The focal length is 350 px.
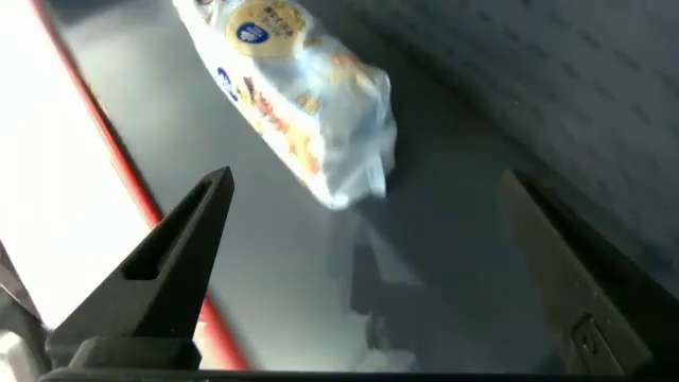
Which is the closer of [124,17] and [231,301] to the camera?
[231,301]

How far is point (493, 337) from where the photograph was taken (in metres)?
0.254

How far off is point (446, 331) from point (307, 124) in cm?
17.9

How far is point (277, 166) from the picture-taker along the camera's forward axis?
1.089 ft

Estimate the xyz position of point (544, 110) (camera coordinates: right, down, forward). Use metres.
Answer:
(0.165, -0.064, 0.278)

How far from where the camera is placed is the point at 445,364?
0.812 feet

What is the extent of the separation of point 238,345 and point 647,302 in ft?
0.833

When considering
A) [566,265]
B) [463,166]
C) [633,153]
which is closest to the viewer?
[566,265]

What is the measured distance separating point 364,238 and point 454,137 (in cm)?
13.0

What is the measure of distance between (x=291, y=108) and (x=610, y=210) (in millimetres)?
264

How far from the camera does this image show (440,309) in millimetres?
265

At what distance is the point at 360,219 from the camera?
301mm

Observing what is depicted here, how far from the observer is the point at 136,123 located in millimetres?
370

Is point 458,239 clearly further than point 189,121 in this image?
No

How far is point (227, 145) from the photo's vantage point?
347 millimetres

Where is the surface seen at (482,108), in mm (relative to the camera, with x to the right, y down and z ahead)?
(137, -78, 332)

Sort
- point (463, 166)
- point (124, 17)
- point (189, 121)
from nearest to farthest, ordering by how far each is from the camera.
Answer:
point (463, 166)
point (189, 121)
point (124, 17)

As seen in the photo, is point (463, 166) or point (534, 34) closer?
point (534, 34)

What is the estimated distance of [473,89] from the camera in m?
0.327

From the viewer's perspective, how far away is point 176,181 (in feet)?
1.091

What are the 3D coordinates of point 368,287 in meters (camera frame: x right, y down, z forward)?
(0.024, 0.075, 0.275)

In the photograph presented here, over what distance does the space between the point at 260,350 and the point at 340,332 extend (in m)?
0.060

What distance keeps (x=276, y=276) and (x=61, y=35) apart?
43.6 cm
